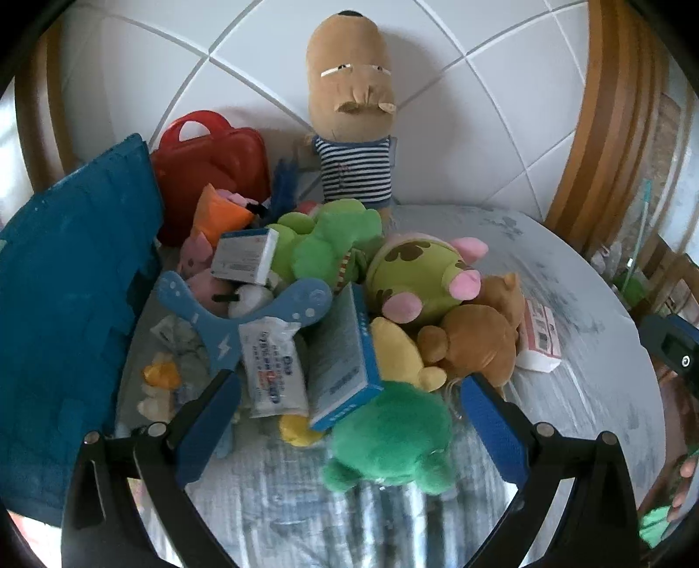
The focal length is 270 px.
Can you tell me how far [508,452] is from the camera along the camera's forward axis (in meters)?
0.065

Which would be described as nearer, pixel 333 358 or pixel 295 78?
pixel 333 358

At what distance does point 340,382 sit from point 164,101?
2.252 feet

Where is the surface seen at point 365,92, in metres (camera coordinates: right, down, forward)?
(0.027, -0.328, 0.342)

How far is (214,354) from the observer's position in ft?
0.974

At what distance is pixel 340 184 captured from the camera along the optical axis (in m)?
0.473

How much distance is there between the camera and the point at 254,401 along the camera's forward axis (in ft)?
0.896

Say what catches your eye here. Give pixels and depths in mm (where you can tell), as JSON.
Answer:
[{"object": "striped shirt", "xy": [355, 171], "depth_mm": 461}, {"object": "blue fabric container", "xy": [65, 315]}, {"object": "dark green plush", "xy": [389, 441], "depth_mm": 219}, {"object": "wipes pack", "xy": [275, 372], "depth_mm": 269}, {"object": "red toy case", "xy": [209, 153], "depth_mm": 406}, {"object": "yellow plush", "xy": [402, 358], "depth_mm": 275}]

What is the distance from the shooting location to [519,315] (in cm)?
32.8

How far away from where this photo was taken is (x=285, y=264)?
325mm

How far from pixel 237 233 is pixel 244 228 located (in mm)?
82

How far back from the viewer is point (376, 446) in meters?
0.221

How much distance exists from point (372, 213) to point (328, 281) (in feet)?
0.425

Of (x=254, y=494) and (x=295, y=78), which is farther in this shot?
(x=295, y=78)

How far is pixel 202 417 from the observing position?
73 millimetres

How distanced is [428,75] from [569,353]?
665 mm

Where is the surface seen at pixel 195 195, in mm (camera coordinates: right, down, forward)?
(-295, -191, 426)

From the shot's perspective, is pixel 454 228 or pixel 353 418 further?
pixel 454 228
